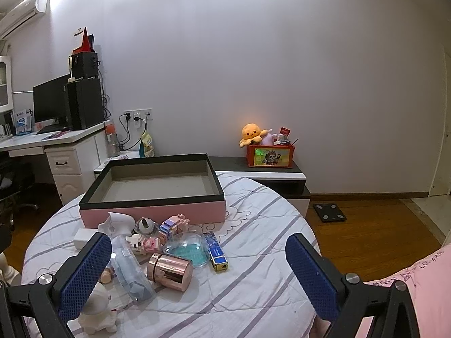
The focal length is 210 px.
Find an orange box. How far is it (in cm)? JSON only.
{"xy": [275, 155], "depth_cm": 137.4}
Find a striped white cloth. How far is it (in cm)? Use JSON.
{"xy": [241, 323], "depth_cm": 19.9}
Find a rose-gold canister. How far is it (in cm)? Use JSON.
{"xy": [172, 271], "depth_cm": 24.3}
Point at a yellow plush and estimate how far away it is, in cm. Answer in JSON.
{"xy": [252, 134], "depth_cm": 137.8}
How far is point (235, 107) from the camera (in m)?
1.475
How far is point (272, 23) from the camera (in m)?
1.161
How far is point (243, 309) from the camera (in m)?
0.217
